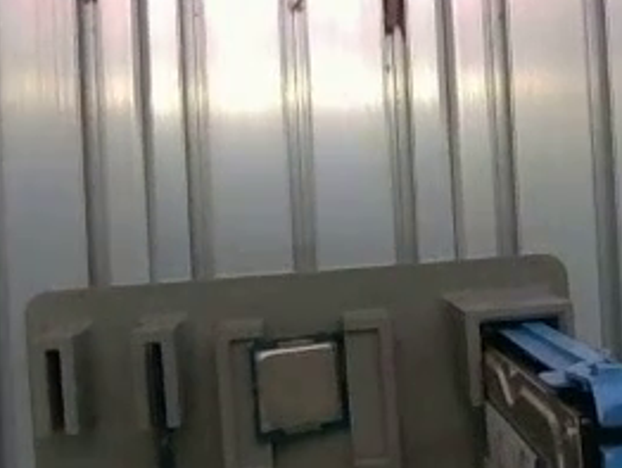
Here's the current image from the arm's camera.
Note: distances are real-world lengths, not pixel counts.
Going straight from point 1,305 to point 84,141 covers 7.2 centimeters.
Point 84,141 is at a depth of 37.1 centimeters.
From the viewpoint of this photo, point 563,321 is 32.9 centimeters away.
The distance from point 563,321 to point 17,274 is 20.7 centimeters.
